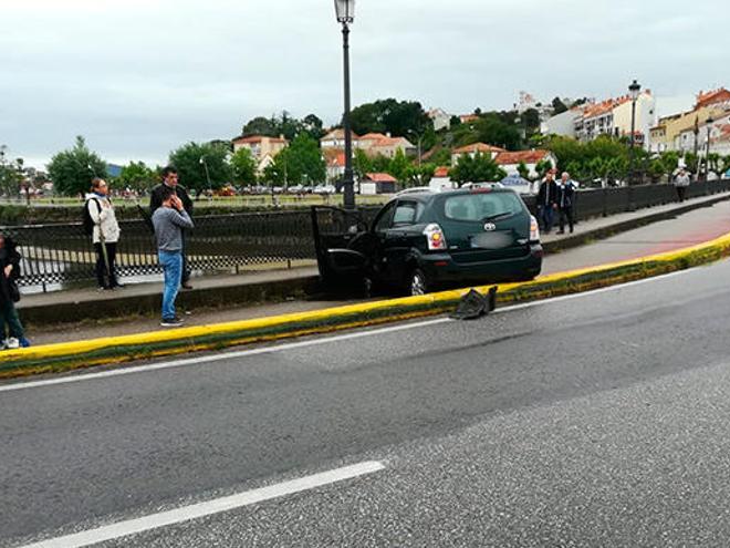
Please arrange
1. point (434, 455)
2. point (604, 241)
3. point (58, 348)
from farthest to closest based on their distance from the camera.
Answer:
point (604, 241) → point (58, 348) → point (434, 455)

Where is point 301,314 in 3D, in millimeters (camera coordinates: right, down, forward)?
(-734, 473, 7095)

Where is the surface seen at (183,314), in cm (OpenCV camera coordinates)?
(-253, 57, 852)

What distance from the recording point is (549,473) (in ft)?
11.5

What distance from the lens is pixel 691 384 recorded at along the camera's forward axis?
4.95 metres

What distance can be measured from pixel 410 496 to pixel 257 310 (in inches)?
231

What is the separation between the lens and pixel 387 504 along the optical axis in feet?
10.6

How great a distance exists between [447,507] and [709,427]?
2076 mm

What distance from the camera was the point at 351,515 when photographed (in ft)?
10.2

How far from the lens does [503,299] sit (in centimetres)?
837

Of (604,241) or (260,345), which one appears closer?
(260,345)

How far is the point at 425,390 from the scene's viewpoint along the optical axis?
5002mm

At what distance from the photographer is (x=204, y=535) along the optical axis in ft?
9.81

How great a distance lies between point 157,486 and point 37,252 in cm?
645

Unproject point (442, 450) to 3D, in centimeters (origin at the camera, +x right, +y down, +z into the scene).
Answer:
(49, 110, 386)

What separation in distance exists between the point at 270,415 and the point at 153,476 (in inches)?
42.0

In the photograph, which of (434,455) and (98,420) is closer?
(434,455)

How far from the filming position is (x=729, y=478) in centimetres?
339

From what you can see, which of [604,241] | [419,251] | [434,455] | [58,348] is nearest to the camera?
[434,455]

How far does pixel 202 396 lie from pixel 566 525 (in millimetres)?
3091

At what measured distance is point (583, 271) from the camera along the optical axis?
9.46m

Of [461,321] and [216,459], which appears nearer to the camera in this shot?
[216,459]

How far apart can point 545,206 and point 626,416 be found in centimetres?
1195
